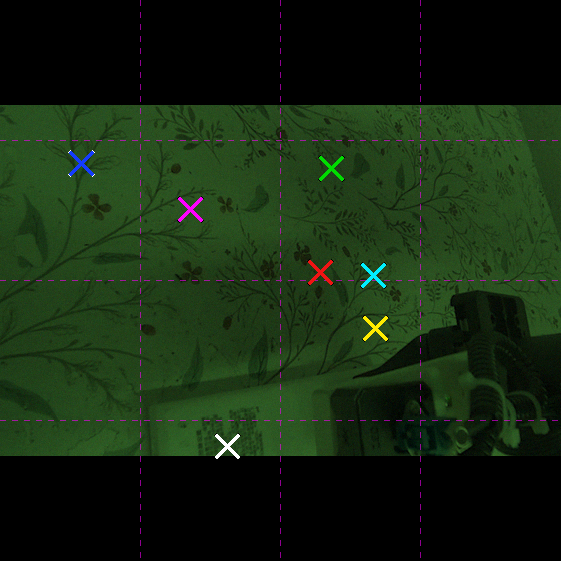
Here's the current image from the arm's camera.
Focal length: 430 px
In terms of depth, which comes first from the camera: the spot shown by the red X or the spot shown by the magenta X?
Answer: the spot shown by the magenta X
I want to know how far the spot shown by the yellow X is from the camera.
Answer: about 35.1 cm
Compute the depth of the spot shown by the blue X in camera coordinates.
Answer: about 24.2 cm
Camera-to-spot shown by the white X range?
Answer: about 23.1 cm
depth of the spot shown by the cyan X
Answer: about 36.8 cm
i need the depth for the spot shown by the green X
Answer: about 37.0 cm
